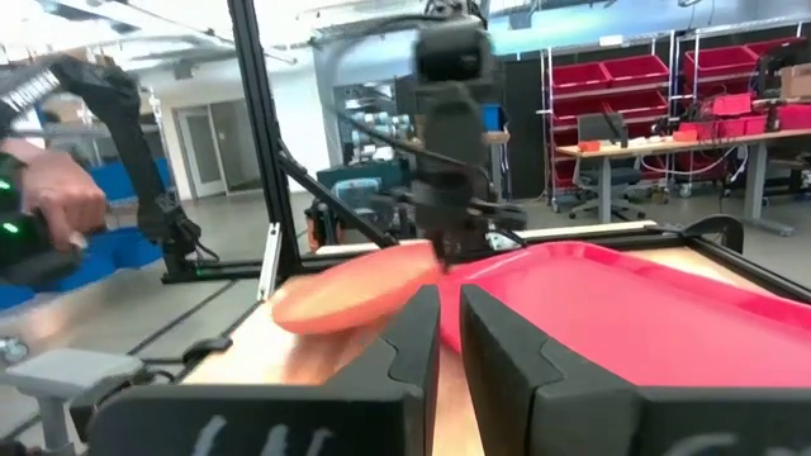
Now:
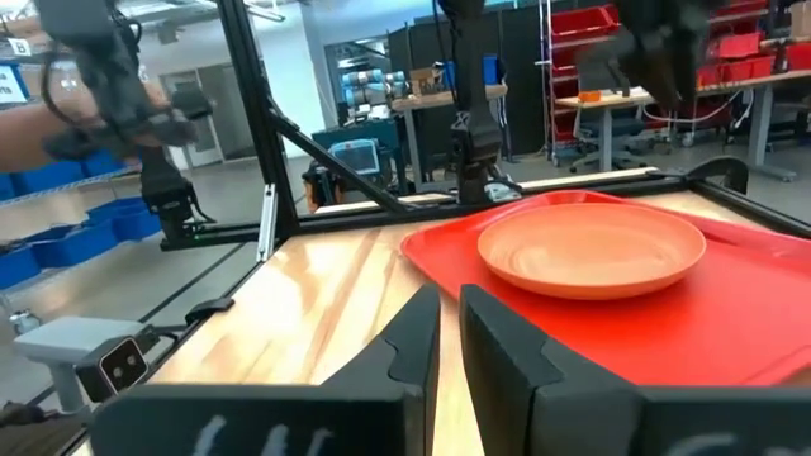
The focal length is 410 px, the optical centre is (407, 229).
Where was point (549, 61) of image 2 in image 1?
[550, 110]
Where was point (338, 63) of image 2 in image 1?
[346, 104]
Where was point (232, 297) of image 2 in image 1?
[230, 336]
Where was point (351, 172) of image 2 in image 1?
[352, 214]
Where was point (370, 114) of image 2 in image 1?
[375, 155]
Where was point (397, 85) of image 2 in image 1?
[402, 128]
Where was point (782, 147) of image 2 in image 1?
[778, 202]
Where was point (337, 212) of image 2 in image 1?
[339, 253]
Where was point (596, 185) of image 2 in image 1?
[595, 237]
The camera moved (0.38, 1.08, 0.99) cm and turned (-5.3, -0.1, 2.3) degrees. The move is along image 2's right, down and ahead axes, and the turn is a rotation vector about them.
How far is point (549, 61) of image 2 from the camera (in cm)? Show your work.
In image 1: (550, 110)
Lens distortion: small
With the camera's turn undone = (550, 110) rotated by (5.3, 0.1, -2.3) degrees = (550, 62)
Parallax in x = 550 - 549 = 1 px, too small to triangulate
Estimated depth ~ 363.1 cm
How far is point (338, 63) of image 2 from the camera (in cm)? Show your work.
In image 1: (346, 104)
Lens distortion: small
With the camera's turn undone = (346, 104) rotated by (5.3, 0.1, -2.3) degrees = (339, 64)
Parallax in x = 339 - 338 = 1 px, too small to triangulate
Estimated depth ~ 469.2 cm
